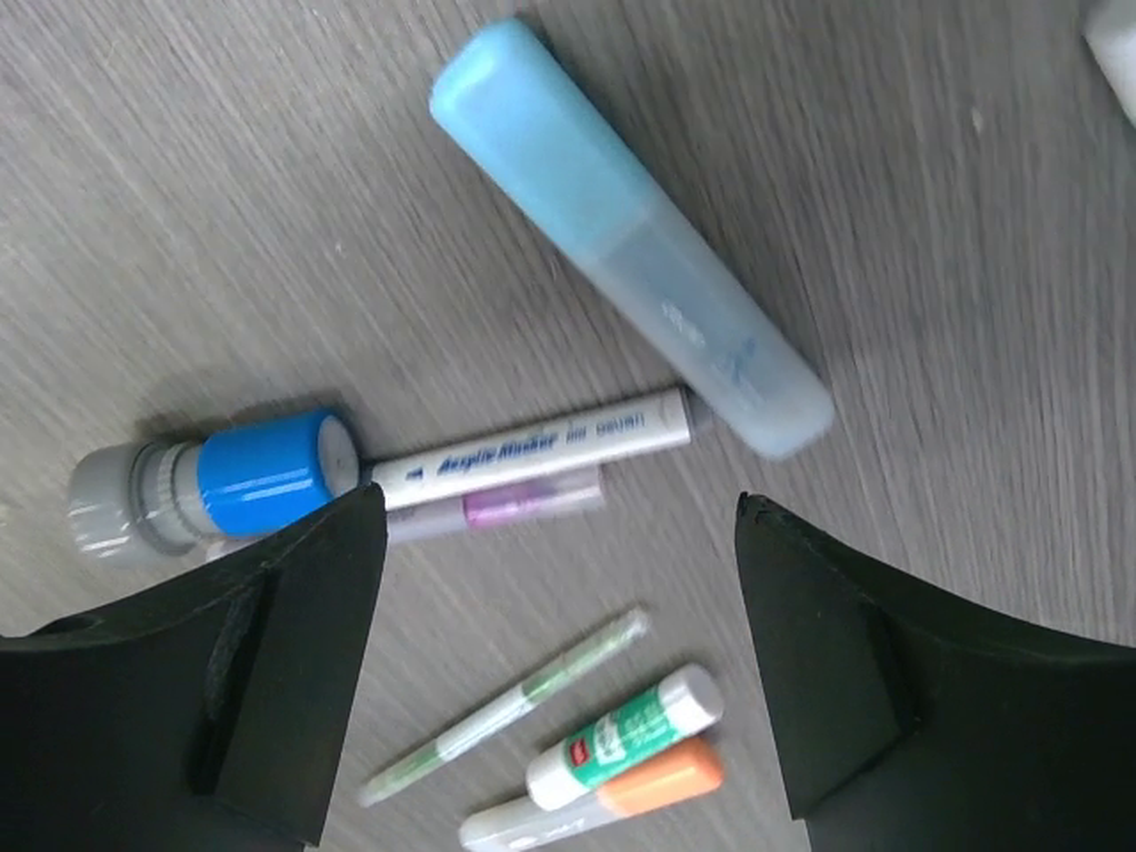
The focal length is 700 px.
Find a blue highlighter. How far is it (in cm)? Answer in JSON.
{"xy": [510, 107], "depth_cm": 12.6}
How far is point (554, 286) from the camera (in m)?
0.164
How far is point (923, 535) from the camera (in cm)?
20.6
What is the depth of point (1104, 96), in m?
0.140
